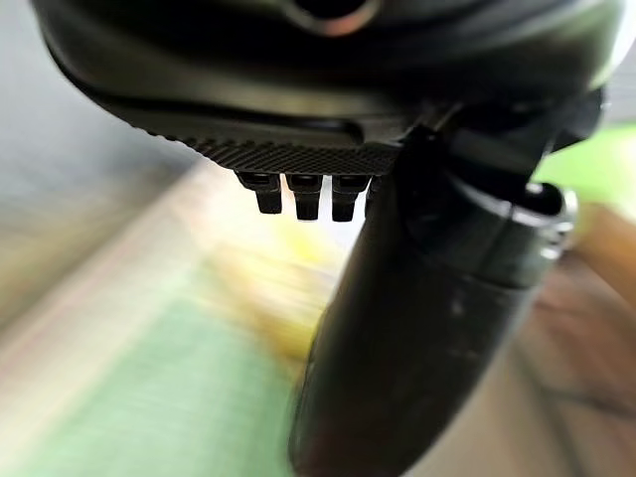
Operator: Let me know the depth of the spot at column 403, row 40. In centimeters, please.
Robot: Approximately 4.1 cm.
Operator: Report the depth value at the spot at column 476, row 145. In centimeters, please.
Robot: That's 5.0 cm.
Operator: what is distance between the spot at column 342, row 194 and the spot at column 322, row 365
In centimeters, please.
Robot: About 9.8 cm apart.
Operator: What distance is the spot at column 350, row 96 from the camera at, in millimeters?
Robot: Looks like 49 mm.
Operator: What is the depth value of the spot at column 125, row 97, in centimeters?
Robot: Approximately 5.2 cm.
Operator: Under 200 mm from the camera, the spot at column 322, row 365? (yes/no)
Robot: Yes.
